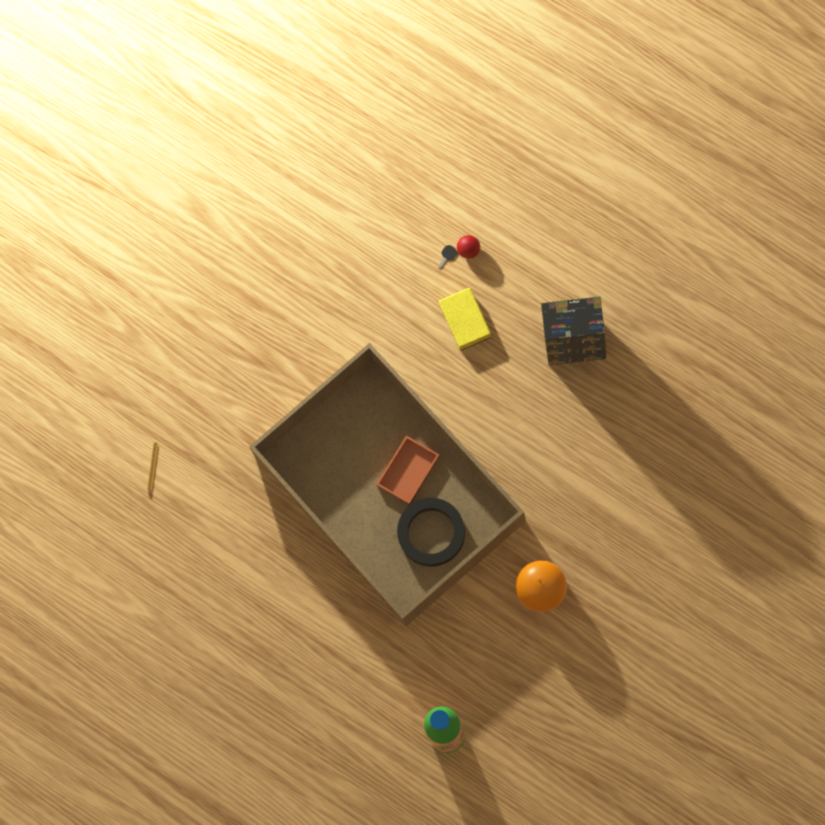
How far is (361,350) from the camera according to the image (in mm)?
5155

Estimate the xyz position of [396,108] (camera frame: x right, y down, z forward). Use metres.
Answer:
(-0.027, -0.512, 5.328)

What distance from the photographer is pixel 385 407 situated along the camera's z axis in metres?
5.20

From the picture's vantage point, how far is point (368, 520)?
5161 mm

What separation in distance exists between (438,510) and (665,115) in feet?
2.53

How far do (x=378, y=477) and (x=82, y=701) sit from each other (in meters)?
0.60

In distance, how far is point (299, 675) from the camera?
5112mm

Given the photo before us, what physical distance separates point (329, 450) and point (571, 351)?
0.43 metres

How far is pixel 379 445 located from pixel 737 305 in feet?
2.07

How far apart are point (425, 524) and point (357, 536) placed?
0.368ft

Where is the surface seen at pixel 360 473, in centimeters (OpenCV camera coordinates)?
(-8.6, 9.9, 518.1)

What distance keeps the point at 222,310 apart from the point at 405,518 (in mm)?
478

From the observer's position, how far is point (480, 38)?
534.6 centimetres

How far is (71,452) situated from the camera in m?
5.23

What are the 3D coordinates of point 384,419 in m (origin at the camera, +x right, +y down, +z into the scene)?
(-0.047, 0.012, 5.199)

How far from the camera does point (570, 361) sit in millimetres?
5193

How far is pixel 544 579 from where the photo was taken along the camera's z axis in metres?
5.04

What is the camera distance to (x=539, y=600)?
16.550ft
